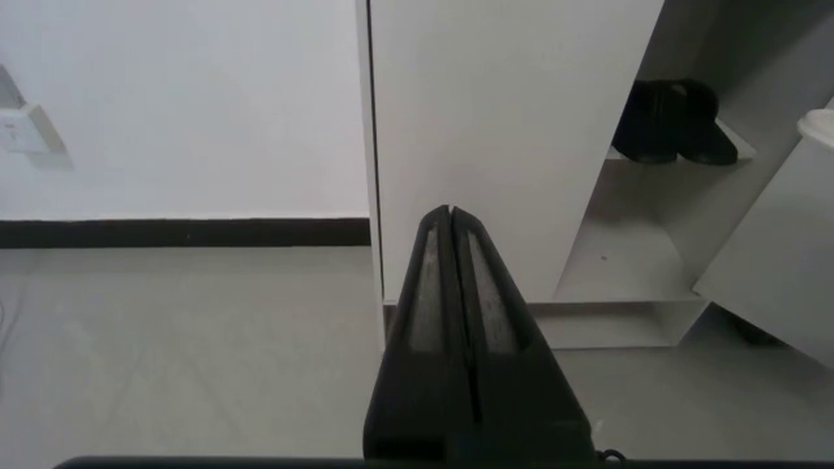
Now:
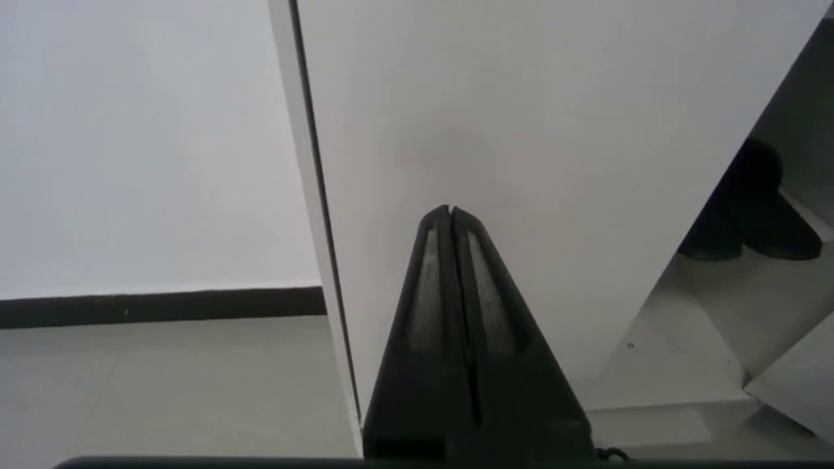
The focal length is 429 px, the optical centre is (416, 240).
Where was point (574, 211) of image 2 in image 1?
[544, 91]
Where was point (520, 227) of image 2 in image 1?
[510, 102]
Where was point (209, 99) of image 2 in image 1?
[279, 49]
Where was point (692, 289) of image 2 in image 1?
[658, 220]
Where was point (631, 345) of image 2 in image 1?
[605, 257]
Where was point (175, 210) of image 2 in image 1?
[241, 144]
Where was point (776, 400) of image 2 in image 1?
[712, 290]
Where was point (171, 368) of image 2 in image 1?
[229, 279]
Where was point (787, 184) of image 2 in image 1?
[722, 116]
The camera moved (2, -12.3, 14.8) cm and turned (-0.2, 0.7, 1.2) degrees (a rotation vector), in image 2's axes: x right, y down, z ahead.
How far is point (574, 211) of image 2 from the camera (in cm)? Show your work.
Match in image 1: (544, 91)
Lens distortion: small
With the camera's turn undone = (544, 91) rotated by (0.2, -0.7, -1.2) degrees = (535, 87)
Parallax in y = 87 − 211 = -124 px
Pixels from centre = 87 − 240 = -153 px
Depth = (focal length × move down − pixels from centre × move ahead) ÷ parallax = (429 × (-12.3) − (-153) × 14.8) ÷ (-124) = (-5276.7 − (-2264.4)) ÷ (-124) = -3012.3 ÷ (-124) = 24.3 cm
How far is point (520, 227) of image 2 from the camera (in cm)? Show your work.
Match in image 1: (510, 102)
Lens distortion: small
With the camera's turn undone = (510, 102) rotated by (0.2, -0.7, -1.2) degrees = (502, 99)
Parallax in y = 99 − 227 = -128 px
Pixels from centre = 99 − 240 = -141 px
Depth = (focal length × move down − pixels from centre × move ahead) ÷ parallax = (429 × (-12.3) − (-141) × 14.8) ÷ (-128) = (-5276.7 − (-2086.8)) ÷ (-128) = -3189.9 ÷ (-128) = 24.9 cm
